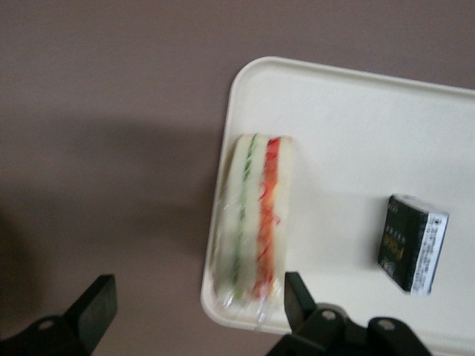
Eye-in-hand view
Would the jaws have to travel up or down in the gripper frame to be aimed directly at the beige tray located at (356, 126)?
up
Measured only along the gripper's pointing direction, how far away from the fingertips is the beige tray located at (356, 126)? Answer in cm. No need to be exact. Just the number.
12
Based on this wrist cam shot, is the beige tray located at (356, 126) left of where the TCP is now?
no
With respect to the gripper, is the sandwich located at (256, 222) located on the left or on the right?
right
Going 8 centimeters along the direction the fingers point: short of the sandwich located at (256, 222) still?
no
